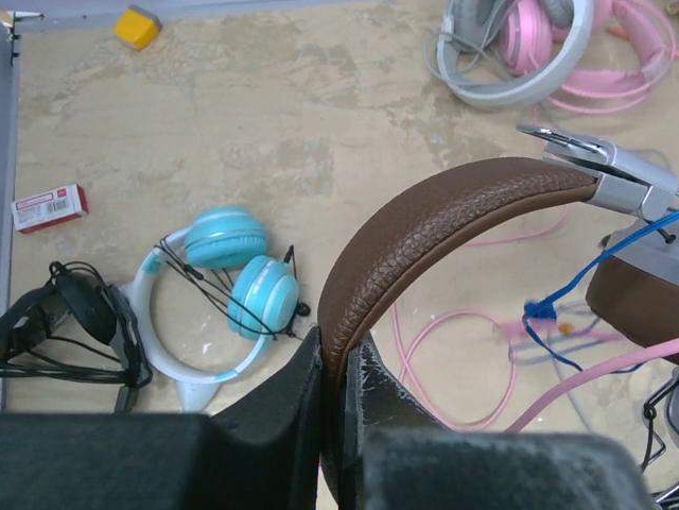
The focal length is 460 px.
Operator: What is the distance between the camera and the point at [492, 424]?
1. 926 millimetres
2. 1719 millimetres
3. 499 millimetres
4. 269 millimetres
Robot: 3
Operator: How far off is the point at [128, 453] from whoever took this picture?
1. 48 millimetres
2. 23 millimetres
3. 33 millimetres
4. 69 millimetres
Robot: 3
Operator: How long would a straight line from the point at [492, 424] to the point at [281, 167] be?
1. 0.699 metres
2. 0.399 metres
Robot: 2
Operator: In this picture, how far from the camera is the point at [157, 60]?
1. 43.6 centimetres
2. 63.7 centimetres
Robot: 2
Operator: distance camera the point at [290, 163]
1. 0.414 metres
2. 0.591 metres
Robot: 2
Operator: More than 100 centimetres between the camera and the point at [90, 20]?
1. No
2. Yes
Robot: 1
